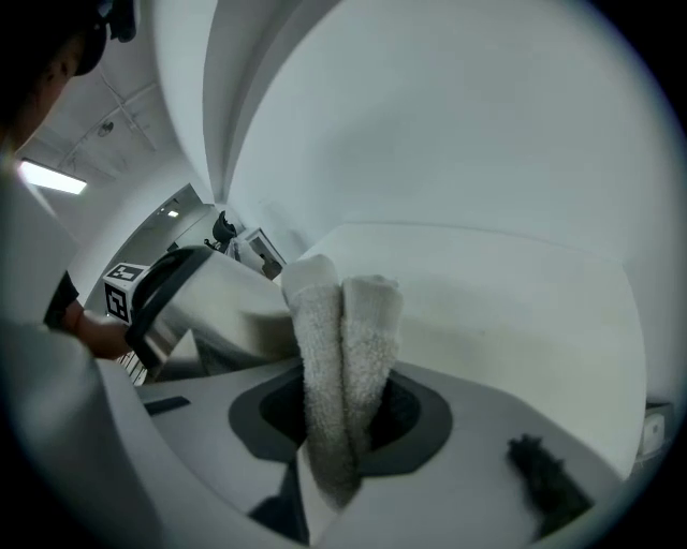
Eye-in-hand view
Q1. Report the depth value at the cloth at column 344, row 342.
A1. Around 7.4cm.

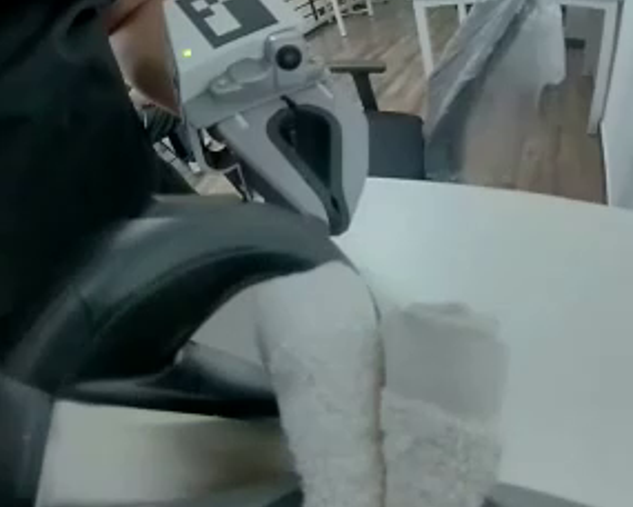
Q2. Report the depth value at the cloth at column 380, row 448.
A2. Around 6.9cm.

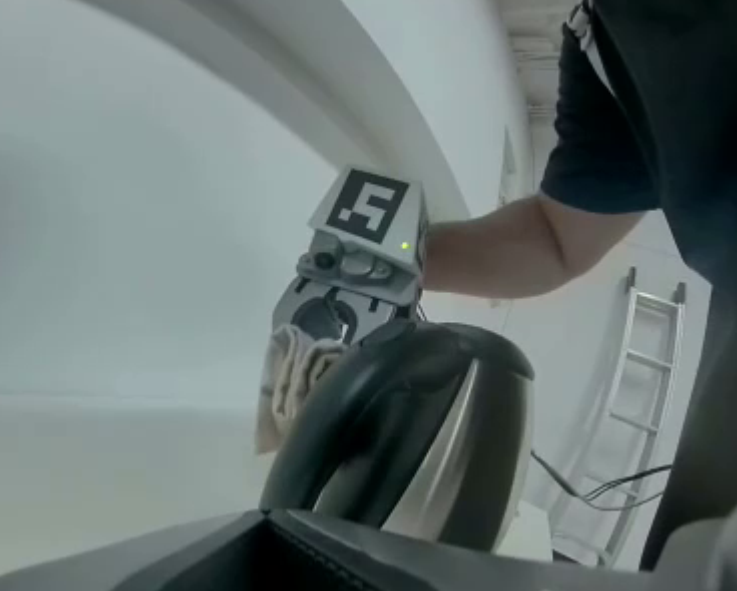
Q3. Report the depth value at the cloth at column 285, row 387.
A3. Around 19.7cm.

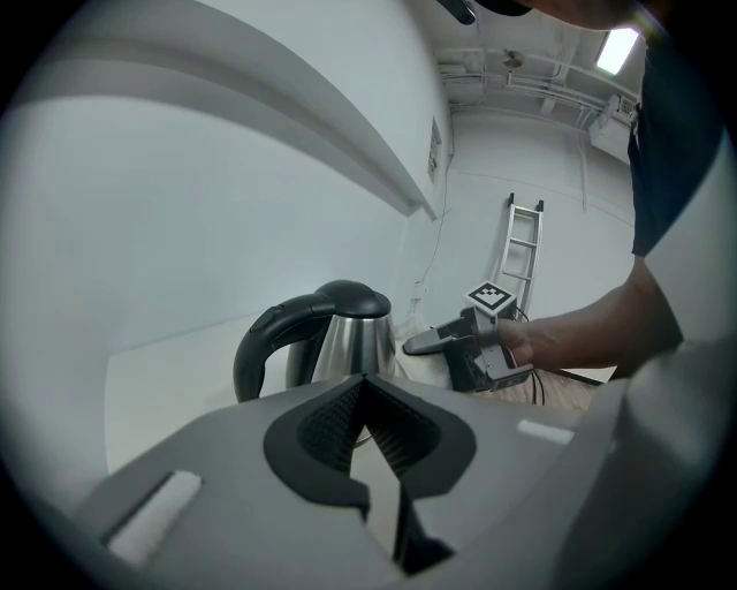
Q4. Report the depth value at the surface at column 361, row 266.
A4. Around 99.3cm.

